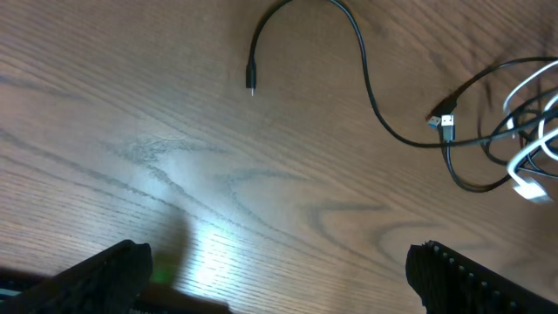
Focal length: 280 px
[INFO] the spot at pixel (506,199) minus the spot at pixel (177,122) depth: 10.5 cm
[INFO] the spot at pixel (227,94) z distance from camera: 29.7 cm
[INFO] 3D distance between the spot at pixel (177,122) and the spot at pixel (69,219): 15.5 cm
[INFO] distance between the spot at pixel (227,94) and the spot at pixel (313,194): 15.3 cm
